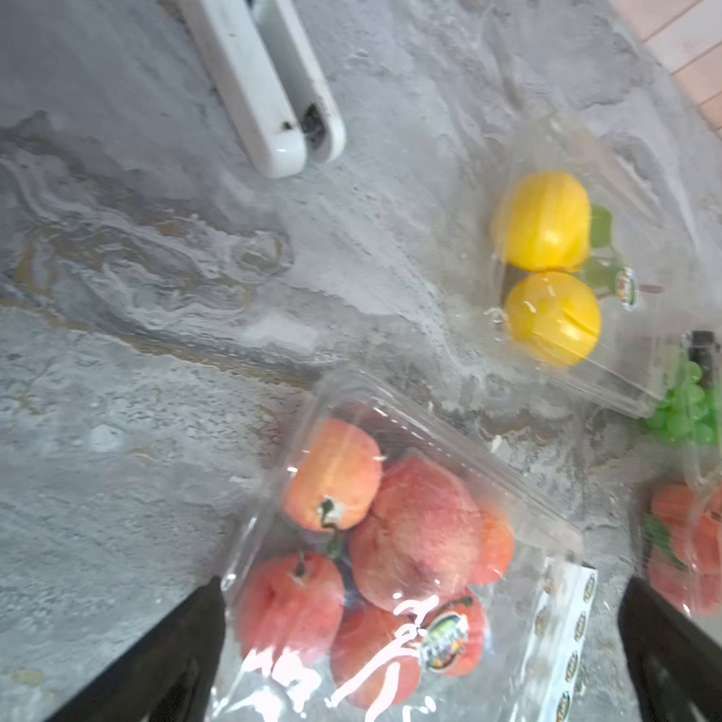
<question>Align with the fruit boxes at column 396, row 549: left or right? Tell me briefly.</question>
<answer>Looks like left.</answer>
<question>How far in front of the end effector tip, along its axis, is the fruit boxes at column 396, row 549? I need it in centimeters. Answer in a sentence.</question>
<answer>It's 6.0cm.</answer>
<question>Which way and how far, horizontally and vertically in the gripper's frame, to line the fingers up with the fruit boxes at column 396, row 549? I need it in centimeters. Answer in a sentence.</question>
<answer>Move 1.0cm left and 5.5cm down.</answer>
